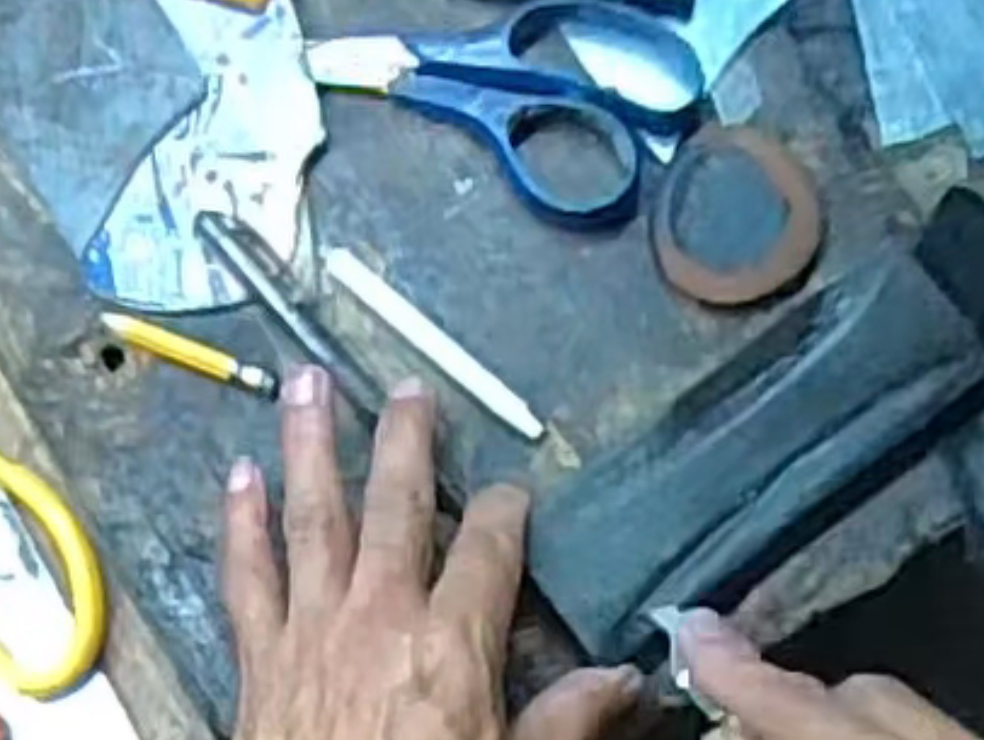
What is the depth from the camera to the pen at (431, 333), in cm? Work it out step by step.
Edges: (321, 248), (543, 438)
Physical span parallel to the image plane ≈ 9.1 cm
Span in pixels = √((543 - 321)² + (438 - 248)²) = 292 px
Focal length ≈ 1520 px
Distance = focal length · physical span / span in pixels = 1520 · 9.1 / 292 = 47.4 cm
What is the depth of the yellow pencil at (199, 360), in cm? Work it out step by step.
Edges: (100, 321), (278, 386)
Physical span parallel to the image plane ≈ 5.9 cm
Span in pixels = √((278 - 100)² + (386 - 321)²) = 189 px
Distance = focal length · physical span / span in pixels = 1520 · 5.9 / 189 = 47.4 cm
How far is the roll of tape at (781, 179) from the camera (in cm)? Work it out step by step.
Edges: (737, 124), (736, 310)
Physical span parallel to the image plane ≈ 5.8 cm
Span in pixels = √((737 - 736)² + (310 - 124)²) = 186 px
Distance = focal length · physical span / span in pixels = 1520 · 5.8 / 186 = 47.4 cm
